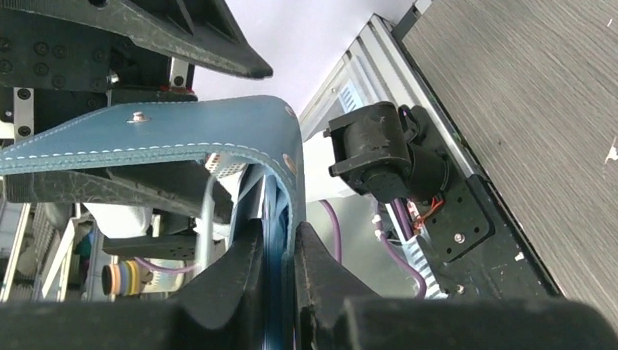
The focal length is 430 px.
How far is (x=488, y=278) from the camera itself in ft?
1.432

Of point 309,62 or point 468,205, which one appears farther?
point 309,62

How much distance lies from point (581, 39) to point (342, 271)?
427 millimetres

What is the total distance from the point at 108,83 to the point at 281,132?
0.120 m

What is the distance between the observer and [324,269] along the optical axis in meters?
0.097

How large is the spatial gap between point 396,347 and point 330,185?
0.414 metres

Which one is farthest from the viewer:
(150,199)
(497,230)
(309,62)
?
(309,62)

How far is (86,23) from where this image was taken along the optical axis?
17.9 centimetres

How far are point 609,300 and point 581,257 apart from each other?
0.126 ft

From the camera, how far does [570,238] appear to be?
1.258 ft

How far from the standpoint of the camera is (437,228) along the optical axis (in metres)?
0.496

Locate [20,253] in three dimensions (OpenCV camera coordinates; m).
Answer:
(-2.382, 0.649, 3.424)

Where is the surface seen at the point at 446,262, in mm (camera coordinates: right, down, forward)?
(149, 95, 477)

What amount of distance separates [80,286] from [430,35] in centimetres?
385.3

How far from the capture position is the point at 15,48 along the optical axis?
18.9cm

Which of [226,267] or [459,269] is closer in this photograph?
[226,267]

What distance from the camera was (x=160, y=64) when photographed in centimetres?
23.9

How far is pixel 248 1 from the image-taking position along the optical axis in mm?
629

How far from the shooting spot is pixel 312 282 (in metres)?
0.089

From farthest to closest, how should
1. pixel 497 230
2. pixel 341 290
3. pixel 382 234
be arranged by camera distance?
pixel 382 234 → pixel 497 230 → pixel 341 290

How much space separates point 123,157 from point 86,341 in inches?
4.19

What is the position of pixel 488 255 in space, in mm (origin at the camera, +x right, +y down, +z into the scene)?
(179, 81, 441)

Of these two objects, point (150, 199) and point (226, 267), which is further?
point (150, 199)
